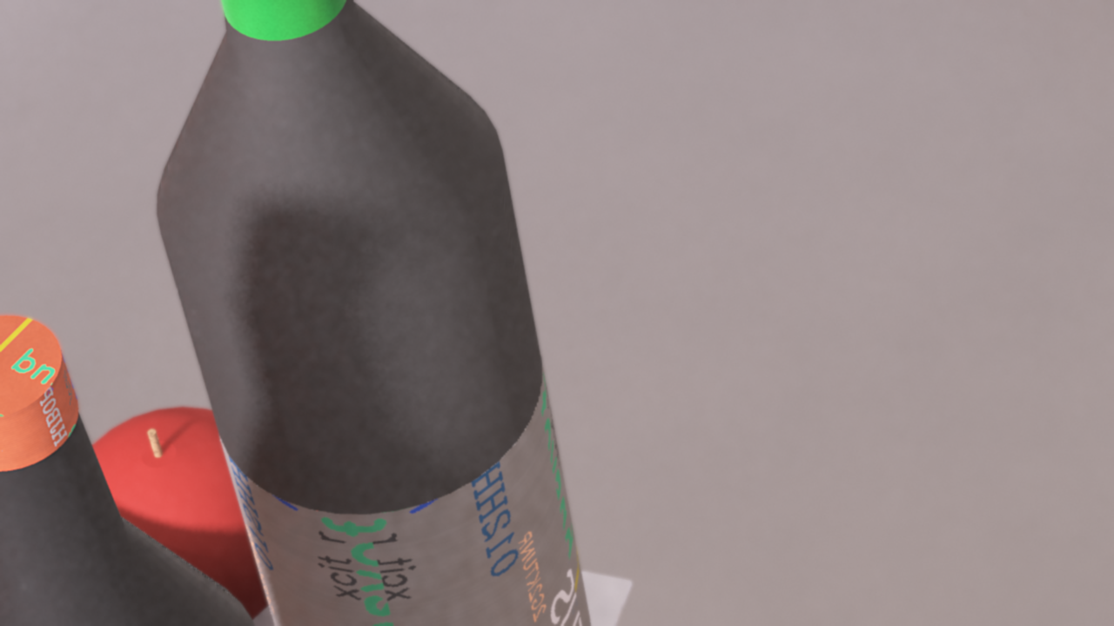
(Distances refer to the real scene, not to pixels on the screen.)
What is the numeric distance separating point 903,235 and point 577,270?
0.610 ft

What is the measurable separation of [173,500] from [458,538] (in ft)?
0.479

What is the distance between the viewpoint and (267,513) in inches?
36.32

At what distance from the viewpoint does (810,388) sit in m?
1.922

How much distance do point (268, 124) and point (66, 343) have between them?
1.199m

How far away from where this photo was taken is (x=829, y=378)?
192.5 centimetres

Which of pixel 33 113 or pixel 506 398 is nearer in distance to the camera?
pixel 506 398

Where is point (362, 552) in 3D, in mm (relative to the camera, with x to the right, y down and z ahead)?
(-51, 62, 917)

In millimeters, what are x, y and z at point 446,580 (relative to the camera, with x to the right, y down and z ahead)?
(-29, 71, 929)

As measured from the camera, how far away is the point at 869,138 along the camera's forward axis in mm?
2046

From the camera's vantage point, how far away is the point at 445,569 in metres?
0.926

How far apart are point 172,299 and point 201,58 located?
201mm

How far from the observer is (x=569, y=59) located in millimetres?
2122

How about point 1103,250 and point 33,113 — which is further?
point 33,113

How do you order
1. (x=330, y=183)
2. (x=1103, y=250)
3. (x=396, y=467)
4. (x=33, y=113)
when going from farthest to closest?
(x=33, y=113)
(x=1103, y=250)
(x=396, y=467)
(x=330, y=183)

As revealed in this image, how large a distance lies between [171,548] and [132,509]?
0.65 inches

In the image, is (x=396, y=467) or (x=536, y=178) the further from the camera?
(x=536, y=178)

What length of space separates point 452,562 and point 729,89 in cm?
118.7

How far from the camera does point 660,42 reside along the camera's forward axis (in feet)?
6.964

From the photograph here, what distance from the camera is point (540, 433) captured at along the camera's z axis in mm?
929

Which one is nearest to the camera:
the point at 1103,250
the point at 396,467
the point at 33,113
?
the point at 396,467

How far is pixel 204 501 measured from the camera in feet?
3.404

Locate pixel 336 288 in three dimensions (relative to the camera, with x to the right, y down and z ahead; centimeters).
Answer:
(-5.3, -0.6, 84.6)
